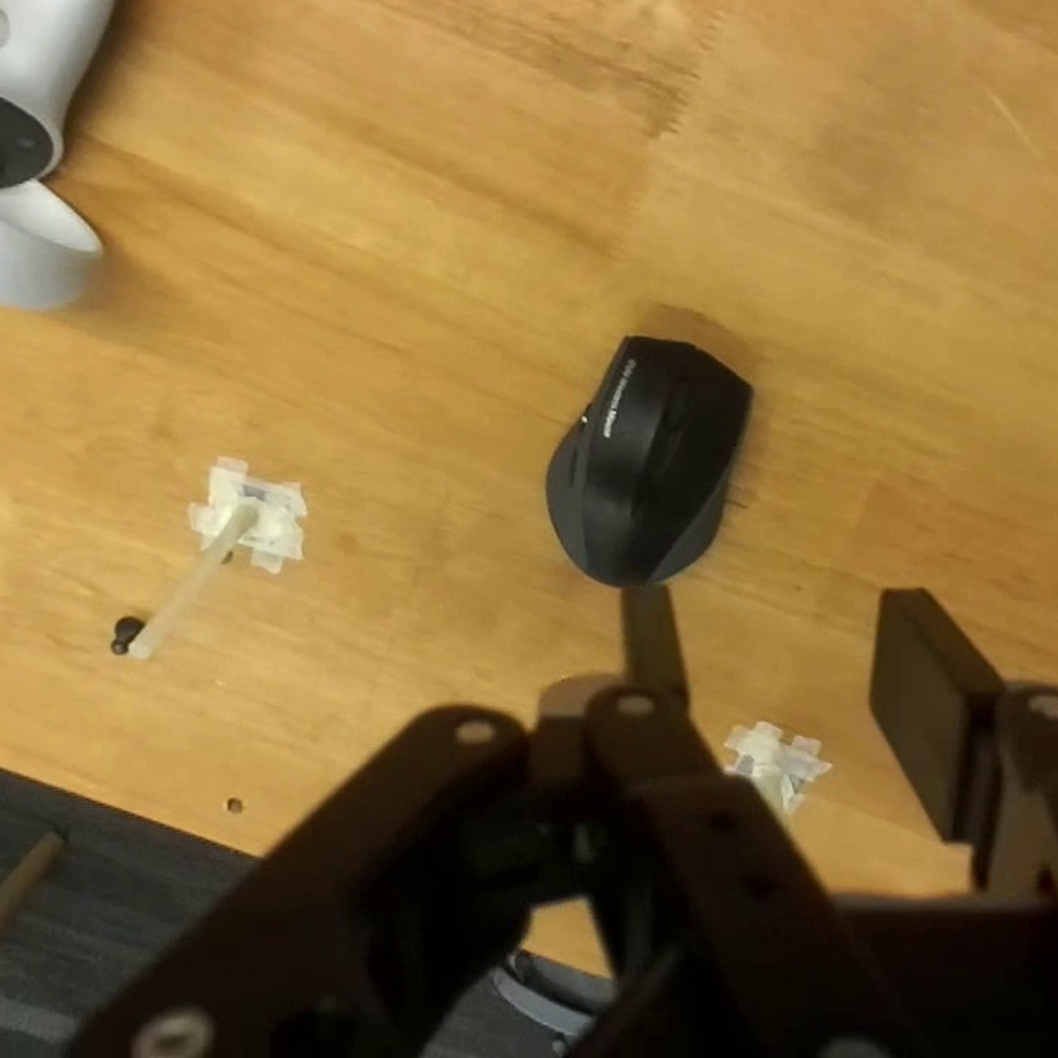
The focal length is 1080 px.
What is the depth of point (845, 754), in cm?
48.1
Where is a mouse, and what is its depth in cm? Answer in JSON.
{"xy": [639, 468], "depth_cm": 40.0}
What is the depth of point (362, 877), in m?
0.10
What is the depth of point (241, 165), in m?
0.40
